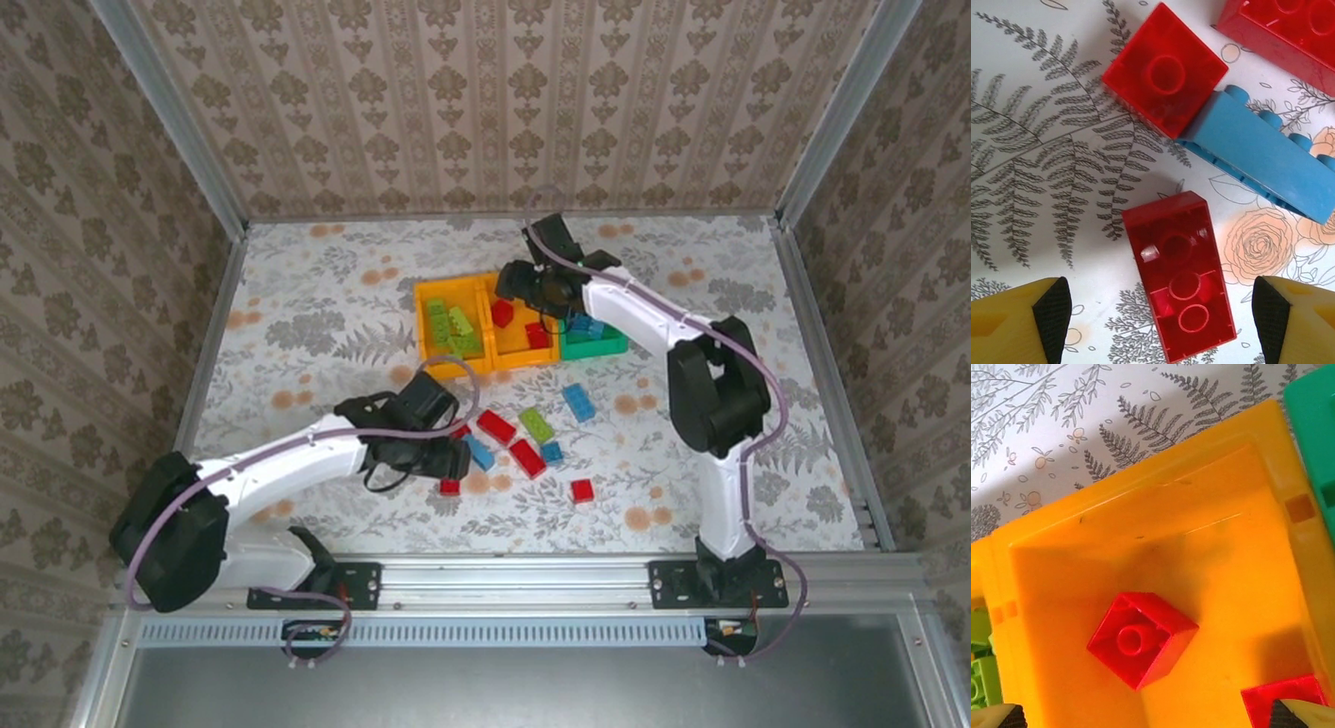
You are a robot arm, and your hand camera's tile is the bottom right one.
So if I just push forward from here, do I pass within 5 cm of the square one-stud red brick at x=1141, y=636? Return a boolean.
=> true
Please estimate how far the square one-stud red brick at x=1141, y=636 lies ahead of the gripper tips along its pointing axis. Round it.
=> 3 in ahead.
